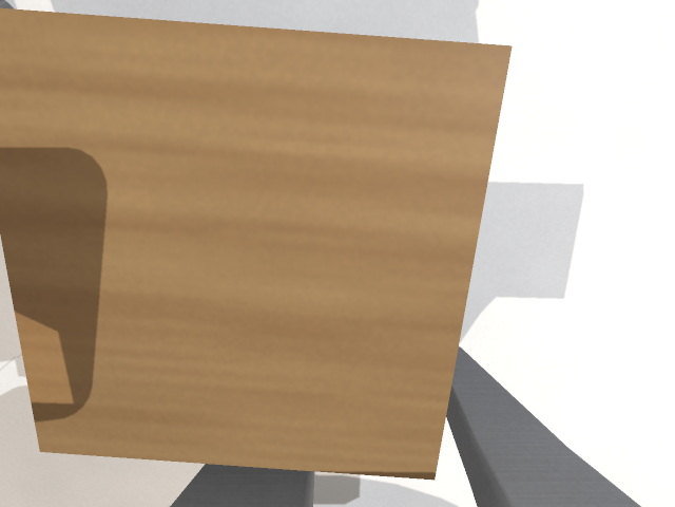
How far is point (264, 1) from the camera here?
81 millimetres

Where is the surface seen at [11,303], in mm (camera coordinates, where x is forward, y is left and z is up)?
(102, 77, -12)

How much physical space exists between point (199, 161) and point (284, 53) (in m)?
0.013

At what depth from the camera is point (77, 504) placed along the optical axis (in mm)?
121

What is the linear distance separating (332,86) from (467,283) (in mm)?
24

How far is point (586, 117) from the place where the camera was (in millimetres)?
87

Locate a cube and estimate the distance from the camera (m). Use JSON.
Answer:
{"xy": [242, 237], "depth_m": 0.044}

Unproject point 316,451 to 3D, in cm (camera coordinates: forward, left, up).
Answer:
(5.3, 0.3, -2.4)

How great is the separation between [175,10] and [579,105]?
80 millimetres

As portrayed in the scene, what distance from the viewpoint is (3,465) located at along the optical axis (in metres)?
0.117

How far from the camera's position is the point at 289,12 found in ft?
0.268

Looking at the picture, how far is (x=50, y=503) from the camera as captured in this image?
0.398 feet

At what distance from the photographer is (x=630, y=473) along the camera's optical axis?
0.114 meters

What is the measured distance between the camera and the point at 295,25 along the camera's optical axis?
0.083 metres
